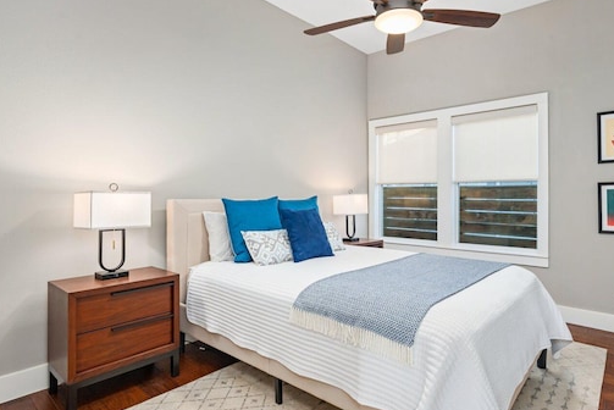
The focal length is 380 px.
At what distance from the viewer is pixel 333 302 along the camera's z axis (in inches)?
73.8

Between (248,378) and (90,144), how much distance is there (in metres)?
1.90

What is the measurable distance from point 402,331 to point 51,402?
84.2 inches

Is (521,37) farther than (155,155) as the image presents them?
Yes

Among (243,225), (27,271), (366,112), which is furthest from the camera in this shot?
(366,112)

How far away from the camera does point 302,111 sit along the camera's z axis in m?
4.18

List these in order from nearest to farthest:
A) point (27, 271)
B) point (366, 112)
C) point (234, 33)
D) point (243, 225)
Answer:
point (27, 271), point (243, 225), point (234, 33), point (366, 112)

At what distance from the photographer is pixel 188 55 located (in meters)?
3.20

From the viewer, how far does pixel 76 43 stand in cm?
262

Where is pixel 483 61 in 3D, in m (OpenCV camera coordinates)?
(1.90, -1.54, 3.86)

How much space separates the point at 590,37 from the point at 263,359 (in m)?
3.84

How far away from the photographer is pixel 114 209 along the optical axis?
234cm

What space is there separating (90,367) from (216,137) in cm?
196

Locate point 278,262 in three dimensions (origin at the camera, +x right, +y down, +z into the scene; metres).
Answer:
(-0.20, 0.43, 2.81)

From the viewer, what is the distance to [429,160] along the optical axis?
14.6 ft

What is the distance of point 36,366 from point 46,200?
103 centimetres

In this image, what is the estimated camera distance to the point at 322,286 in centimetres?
204

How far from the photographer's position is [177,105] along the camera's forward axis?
10.3 feet

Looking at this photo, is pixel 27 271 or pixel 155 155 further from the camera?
pixel 155 155

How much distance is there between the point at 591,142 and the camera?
3194 mm

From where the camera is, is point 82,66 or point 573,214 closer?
point 82,66

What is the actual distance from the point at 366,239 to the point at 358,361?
10.4 ft

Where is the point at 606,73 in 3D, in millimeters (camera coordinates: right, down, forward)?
(2650, -1161, 3099)
